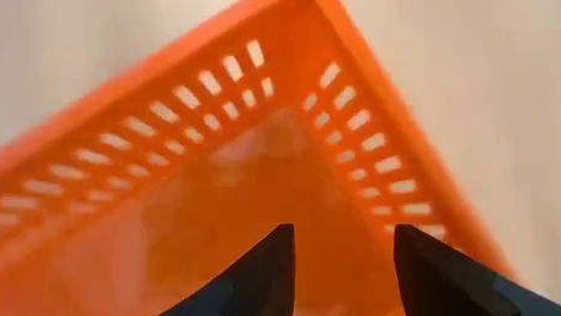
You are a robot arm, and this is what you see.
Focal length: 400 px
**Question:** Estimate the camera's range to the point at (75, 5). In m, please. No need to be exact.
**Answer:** 0.15 m

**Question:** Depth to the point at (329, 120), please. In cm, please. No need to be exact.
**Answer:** 14 cm

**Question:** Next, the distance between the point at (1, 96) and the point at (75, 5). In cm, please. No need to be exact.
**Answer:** 4 cm

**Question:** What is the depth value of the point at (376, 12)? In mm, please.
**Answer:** 144 mm

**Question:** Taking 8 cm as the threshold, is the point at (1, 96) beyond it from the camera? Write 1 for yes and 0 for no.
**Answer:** 1

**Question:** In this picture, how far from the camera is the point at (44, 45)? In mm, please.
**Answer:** 147 mm

